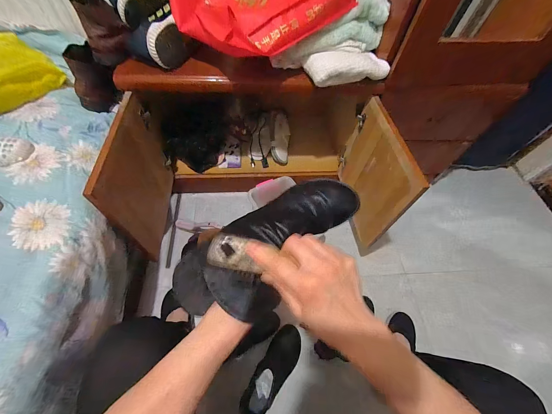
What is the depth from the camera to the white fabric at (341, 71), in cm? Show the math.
Opposite edges: (305, 72), (386, 61)
Physical size across the line of sight ≈ 20.8 cm
Size in pixels = sqrt((386 - 305)^2 + (72 - 61)^2) = 82 px
Focal length ≈ 240 px
Depth = focal length * physical size / size in pixels = 240 * 20.8 / 82 = 60.9 cm
